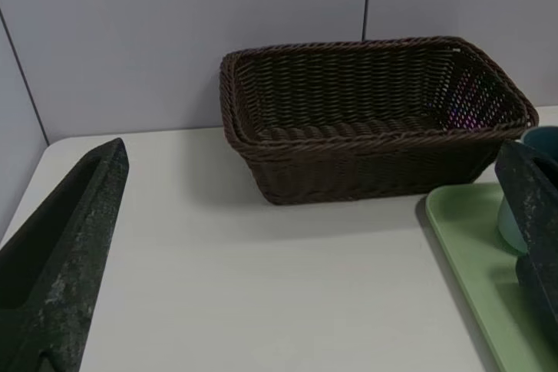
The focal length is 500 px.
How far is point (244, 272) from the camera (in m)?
0.450
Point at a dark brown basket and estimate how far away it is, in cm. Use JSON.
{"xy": [364, 116], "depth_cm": 62.1}
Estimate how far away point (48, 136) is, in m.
0.633
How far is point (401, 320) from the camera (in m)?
0.405
